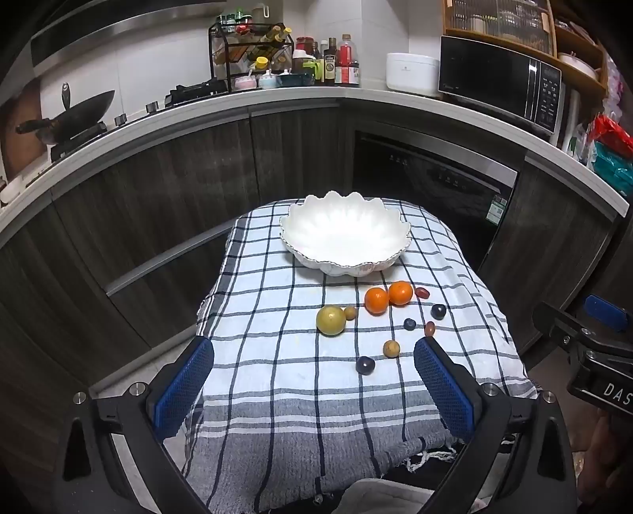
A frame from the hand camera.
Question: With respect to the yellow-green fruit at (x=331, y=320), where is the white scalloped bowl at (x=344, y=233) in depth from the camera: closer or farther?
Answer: farther

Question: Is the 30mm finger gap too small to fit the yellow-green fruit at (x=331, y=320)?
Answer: yes

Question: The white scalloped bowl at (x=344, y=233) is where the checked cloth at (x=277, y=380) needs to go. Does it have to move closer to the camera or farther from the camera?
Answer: farther

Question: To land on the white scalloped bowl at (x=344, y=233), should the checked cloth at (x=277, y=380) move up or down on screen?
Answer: up

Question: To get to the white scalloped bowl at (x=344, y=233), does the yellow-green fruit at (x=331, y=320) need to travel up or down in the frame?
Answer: up

